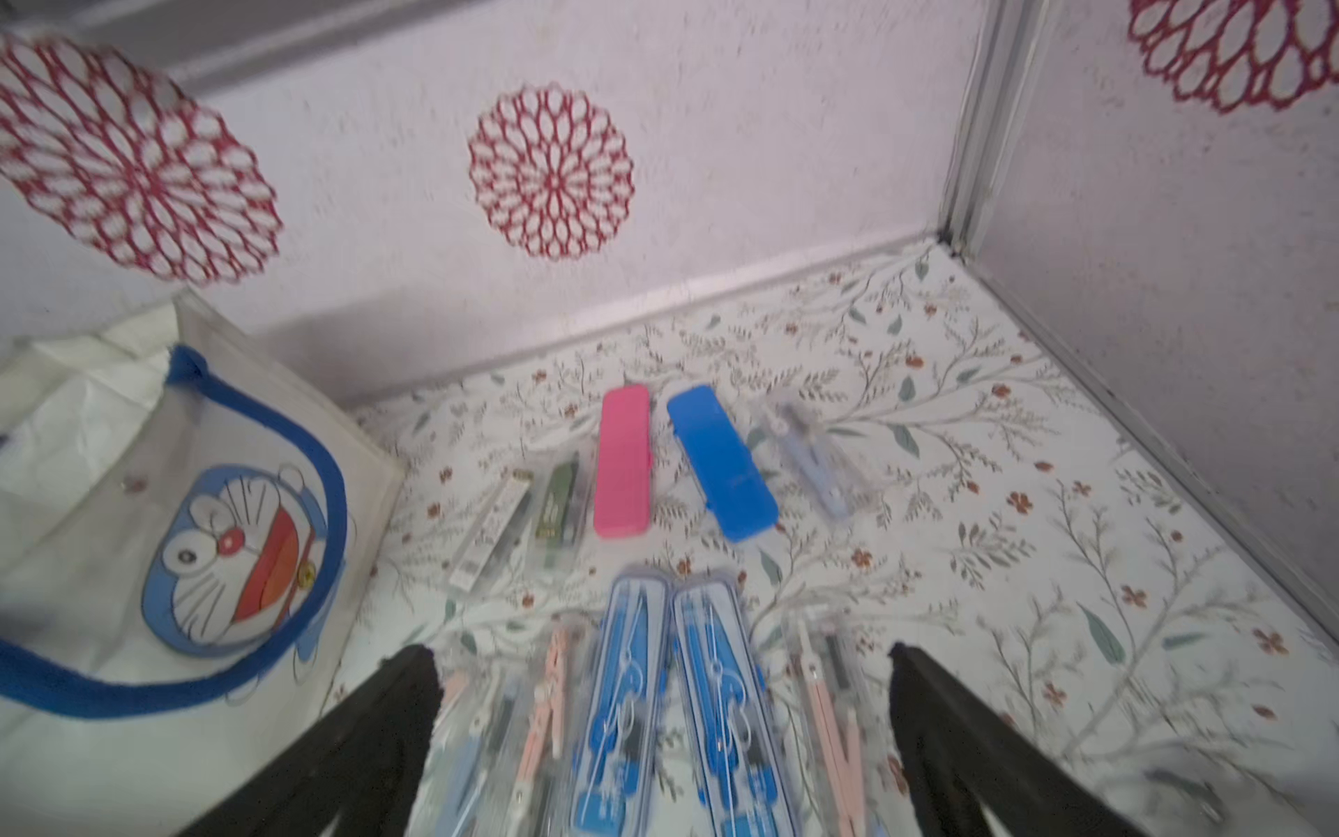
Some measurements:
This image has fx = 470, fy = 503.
[INFO] the blue case @ (x=741, y=501)_width: 5.3 centimetres
[INFO] the bag @ (x=197, y=495)–the blue case @ (x=741, y=501) distance: 38.1 centimetres
